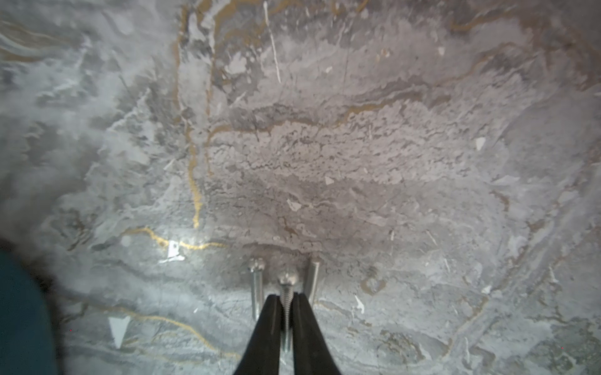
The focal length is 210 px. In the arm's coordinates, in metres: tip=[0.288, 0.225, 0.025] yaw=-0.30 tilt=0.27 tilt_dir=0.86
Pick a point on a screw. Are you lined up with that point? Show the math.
Screw: pixel (289, 276)
Spot straight below the gripper: (288, 287)
Gap right in the picture ≈ 0.000 m
Gap up in the picture ≈ 0.006 m
Picture right, in the arm's axes = (cos(yaw), sin(yaw)) = (cos(-0.30), sin(-0.30)) = (0.955, -0.296)
Picture up, in the arm's axes = (-sin(yaw), cos(yaw)) = (0.296, 0.955)
Move = gap right * picture right + gap up * picture up = 0.000 * (0.955, -0.296) + 0.006 * (0.296, 0.955) = (0.002, 0.006) m
Target = tip + move = (0.288, 0.225) + (0.002, 0.006) = (0.290, 0.231) m
Length of the move = sqrt(0.002^2 + 0.006^2) = 0.006 m
Lined up (within 0.02 m)? 0.006 < 0.02, so yes
